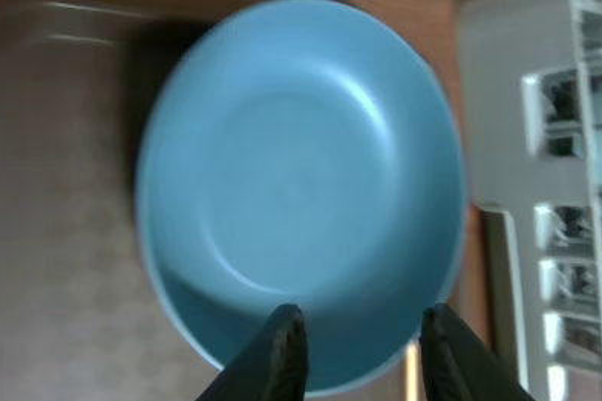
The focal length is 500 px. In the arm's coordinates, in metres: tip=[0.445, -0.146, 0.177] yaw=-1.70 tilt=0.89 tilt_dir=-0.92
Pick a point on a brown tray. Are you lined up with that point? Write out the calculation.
Brown tray: pixel (60, 352)
Spot straight below the gripper: (104, 259)
Error right in the picture ~ -0.015 m
Error up in the picture ~ -0.039 m
Picture right, in the arm's axes = (cos(yaw), sin(yaw)) = (cos(-1.70), sin(-1.70)) = (-0.129, -0.992)
Picture up, in the arm's axes = (-sin(yaw), cos(yaw)) = (0.992, -0.129)
Move = error right * picture right + error up * picture up = -0.015 * (-0.129, -0.992) + (-0.039) * (0.992, -0.129) = (-0.037, 0.020) m
Target = tip + move = (0.445, -0.146) + (-0.037, 0.020) = (0.408, -0.126) m
Distance to move = sqrt((-0.037)**2 + 0.020**2) = 0.042 m
Lined up (within 0.02 m)? 0.042 >= 0.02, so no
